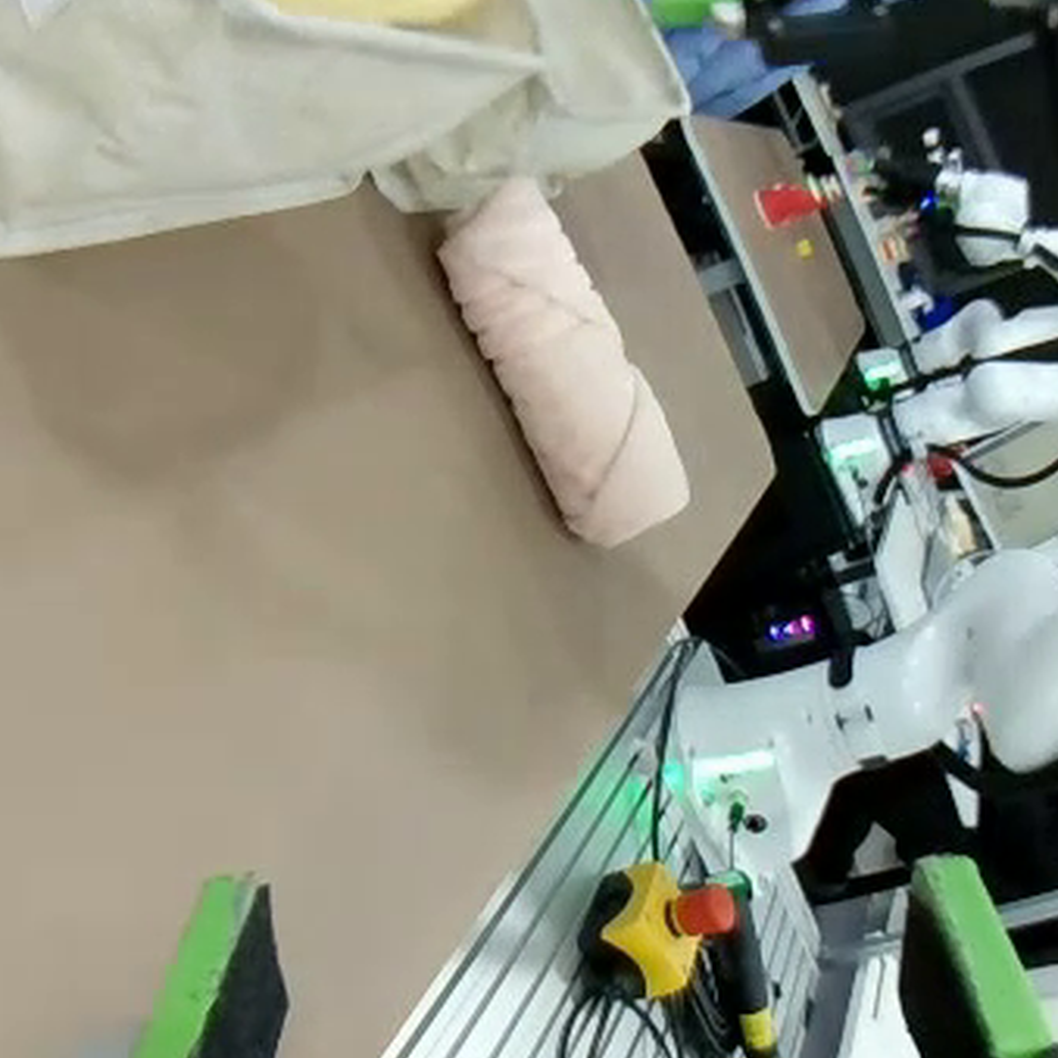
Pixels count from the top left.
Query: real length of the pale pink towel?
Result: approximately 20.9 centimetres
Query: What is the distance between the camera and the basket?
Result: approximately 30.0 centimetres
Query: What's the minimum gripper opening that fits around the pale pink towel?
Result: approximately 7.5 centimetres
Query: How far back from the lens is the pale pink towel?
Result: approximately 62.4 centimetres
